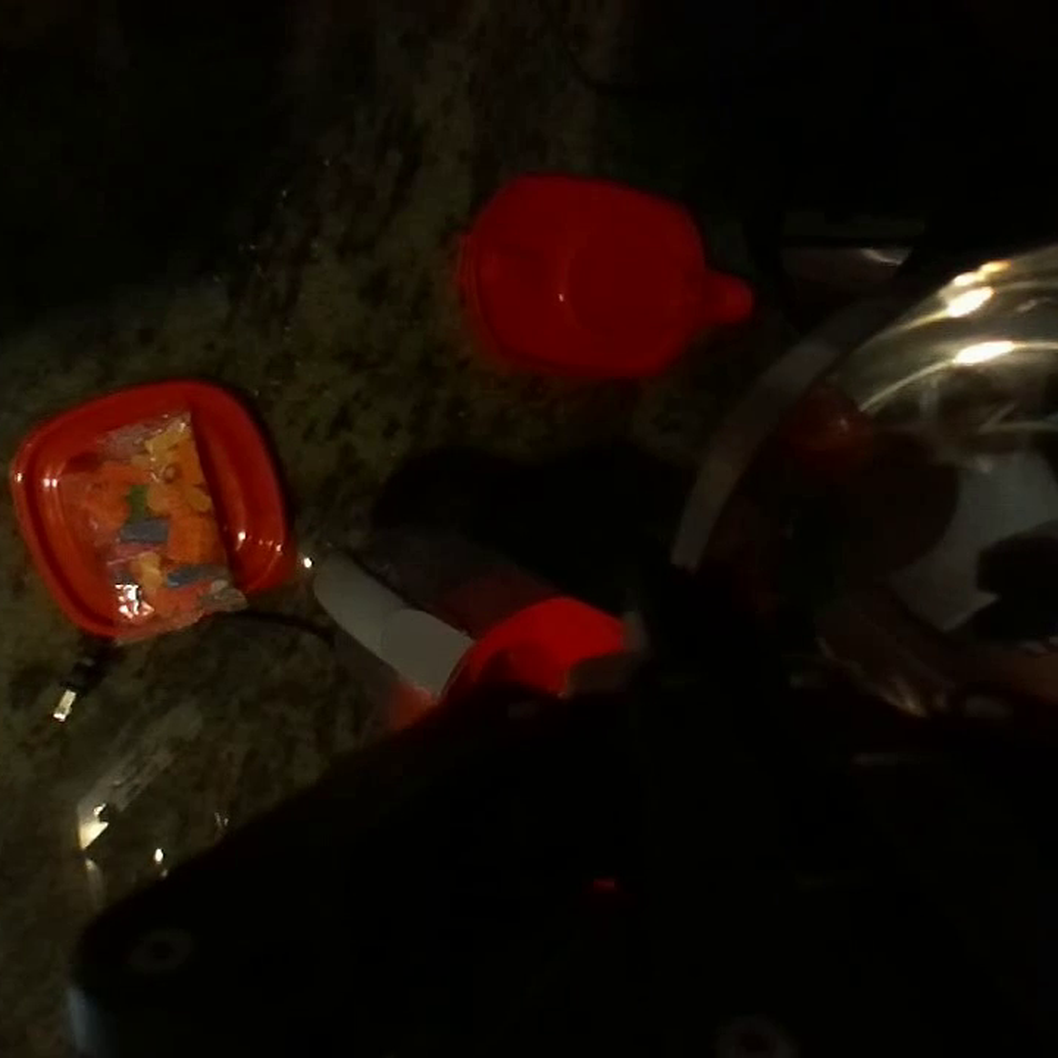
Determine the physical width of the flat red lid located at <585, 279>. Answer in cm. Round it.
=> 14 centimetres
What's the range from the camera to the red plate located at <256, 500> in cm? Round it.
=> 71 centimetres
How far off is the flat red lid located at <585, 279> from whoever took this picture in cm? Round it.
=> 76 centimetres
